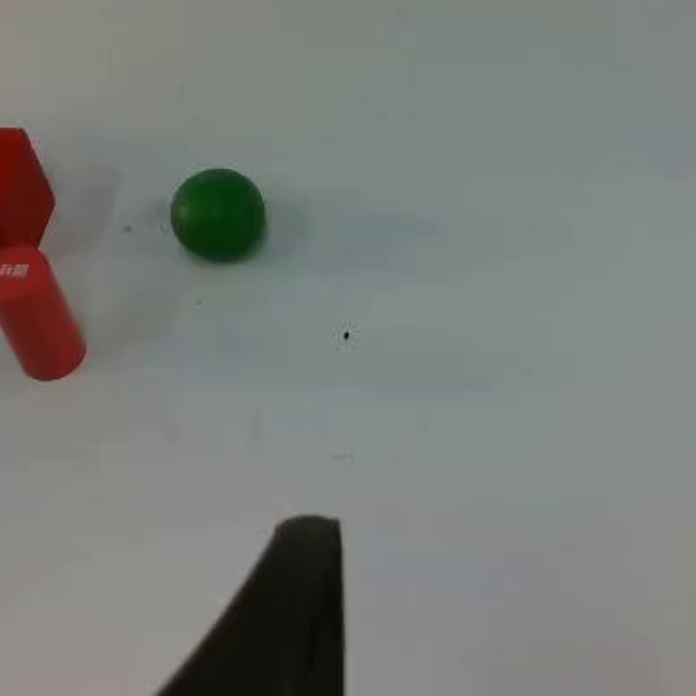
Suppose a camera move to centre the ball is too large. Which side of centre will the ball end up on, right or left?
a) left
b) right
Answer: b
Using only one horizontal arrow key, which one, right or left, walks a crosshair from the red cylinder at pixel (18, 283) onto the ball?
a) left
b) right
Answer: b
